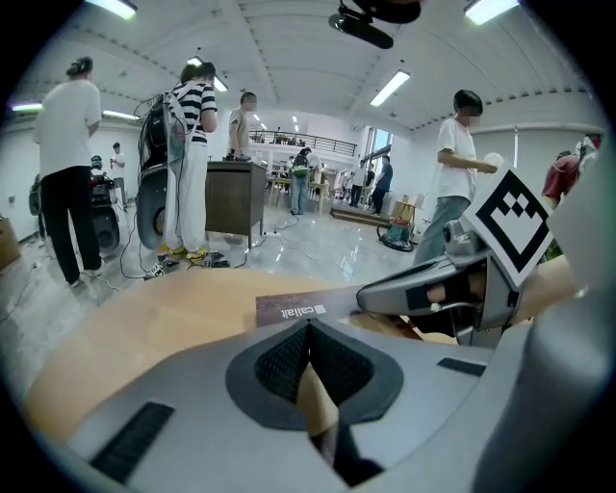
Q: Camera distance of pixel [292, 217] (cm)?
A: 279.4
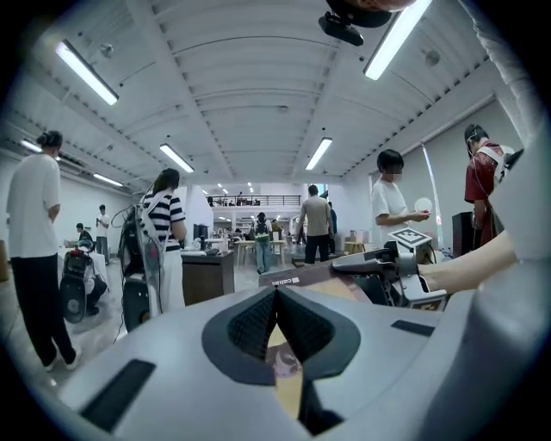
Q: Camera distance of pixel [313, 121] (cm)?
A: 181.2
